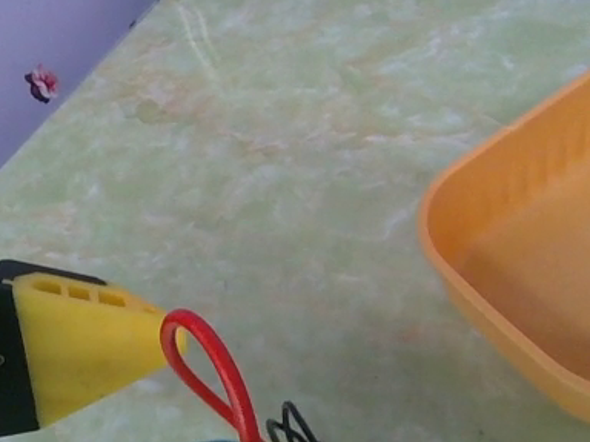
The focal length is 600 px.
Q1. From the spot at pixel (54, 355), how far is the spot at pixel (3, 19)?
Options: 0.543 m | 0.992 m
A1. 0.543 m

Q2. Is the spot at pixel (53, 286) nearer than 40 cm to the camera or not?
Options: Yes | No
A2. Yes

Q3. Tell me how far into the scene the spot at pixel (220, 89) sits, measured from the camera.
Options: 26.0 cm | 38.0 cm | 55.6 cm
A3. 55.6 cm

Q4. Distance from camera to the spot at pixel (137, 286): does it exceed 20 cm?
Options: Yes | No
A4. Yes

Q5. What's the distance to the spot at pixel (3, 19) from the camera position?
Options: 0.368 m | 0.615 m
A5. 0.615 m

